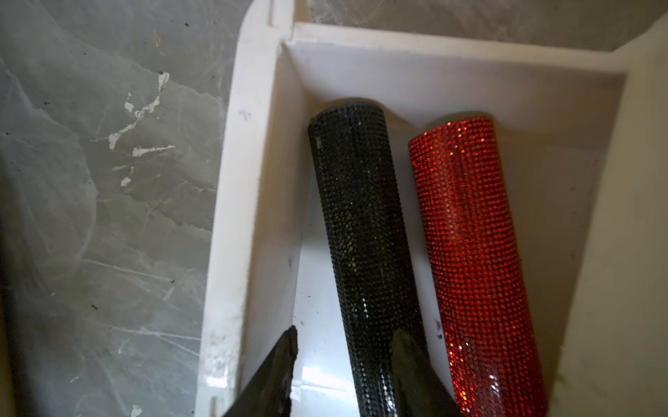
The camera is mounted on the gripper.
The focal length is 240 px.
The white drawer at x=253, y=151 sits 3.0 in from the gripper's fingertips.
